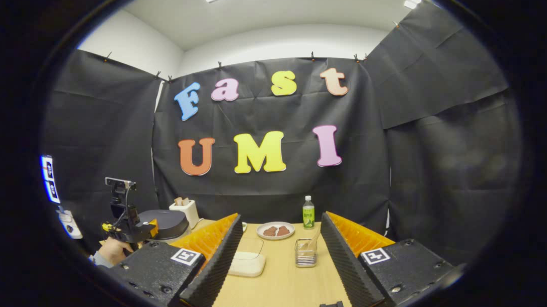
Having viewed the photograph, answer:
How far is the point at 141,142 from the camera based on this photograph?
3.012 feet

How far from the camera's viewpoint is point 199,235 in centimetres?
9.6

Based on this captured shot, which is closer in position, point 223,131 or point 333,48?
point 223,131

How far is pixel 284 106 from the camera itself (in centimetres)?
106.5

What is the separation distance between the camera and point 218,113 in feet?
3.594

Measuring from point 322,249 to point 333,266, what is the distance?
128 millimetres

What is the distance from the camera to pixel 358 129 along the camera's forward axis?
972 mm

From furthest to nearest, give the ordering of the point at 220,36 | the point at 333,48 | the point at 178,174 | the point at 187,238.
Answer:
1. the point at 220,36
2. the point at 333,48
3. the point at 178,174
4. the point at 187,238

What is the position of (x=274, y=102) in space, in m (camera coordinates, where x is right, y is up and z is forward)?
(0.006, 0.406, 1.073)

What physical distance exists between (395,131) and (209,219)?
1448 millimetres

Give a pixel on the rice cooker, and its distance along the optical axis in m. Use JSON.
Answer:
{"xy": [168, 221], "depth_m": 0.416}

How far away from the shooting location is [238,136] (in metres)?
1.077

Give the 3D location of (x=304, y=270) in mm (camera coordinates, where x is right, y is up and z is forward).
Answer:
(98, -442, 392)

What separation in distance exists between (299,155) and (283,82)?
620 mm

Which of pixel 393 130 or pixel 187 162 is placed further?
pixel 187 162

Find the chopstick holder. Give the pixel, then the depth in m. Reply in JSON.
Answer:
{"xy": [305, 253], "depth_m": 0.424}

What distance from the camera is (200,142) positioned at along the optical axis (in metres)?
1.072

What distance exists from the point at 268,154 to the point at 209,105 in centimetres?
62.7

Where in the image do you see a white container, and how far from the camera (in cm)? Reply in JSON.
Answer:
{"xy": [246, 263], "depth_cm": 42.0}

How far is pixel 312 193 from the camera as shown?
979 millimetres
